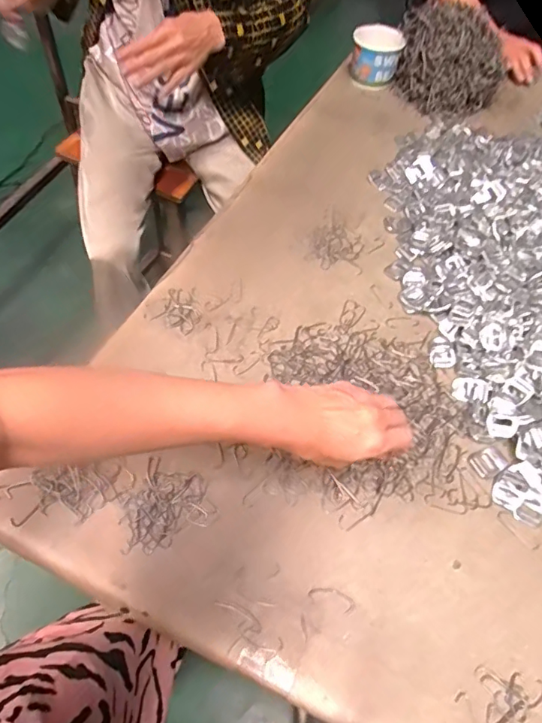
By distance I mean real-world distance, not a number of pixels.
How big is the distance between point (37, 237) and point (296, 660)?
1542 millimetres

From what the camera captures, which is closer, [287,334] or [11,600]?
[287,334]

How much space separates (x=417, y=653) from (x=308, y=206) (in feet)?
1.892

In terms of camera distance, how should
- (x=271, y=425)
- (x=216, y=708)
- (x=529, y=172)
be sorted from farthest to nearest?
(x=216, y=708) > (x=529, y=172) > (x=271, y=425)

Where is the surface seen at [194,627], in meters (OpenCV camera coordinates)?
(-0.065, 0.223, 0.418)

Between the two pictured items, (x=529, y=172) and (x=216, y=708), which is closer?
(x=529, y=172)

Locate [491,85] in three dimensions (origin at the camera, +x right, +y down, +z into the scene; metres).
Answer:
(0.395, -0.494, 0.890)

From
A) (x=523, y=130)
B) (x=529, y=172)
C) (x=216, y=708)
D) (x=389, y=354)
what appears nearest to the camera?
(x=389, y=354)

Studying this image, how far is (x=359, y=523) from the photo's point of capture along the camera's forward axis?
48.0 cm

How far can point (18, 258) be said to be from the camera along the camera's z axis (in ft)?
5.157

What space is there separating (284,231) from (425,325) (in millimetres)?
238

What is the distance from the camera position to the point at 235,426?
376 mm

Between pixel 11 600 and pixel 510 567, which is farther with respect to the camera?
pixel 11 600

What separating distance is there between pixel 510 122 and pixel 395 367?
0.626 meters

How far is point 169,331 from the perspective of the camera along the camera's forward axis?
59.2cm

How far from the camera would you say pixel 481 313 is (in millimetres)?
608

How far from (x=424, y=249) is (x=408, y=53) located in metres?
0.452

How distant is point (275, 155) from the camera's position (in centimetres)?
80.8

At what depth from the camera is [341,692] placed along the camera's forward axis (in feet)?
1.302

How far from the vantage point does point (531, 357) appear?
0.565 metres

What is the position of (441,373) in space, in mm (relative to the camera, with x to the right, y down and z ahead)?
(201, 14, 587)

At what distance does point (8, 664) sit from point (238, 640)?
0.210 metres

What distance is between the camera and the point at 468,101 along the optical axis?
2.921 ft
